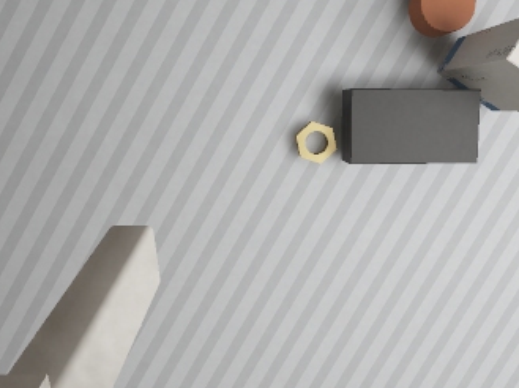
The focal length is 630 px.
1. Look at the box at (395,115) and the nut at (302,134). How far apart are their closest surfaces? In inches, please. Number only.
0.2
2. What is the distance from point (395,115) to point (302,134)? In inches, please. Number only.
2.6
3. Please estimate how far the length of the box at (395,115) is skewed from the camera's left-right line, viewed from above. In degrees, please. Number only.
1
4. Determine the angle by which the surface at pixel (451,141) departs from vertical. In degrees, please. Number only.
90
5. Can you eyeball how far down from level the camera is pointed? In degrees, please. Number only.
82
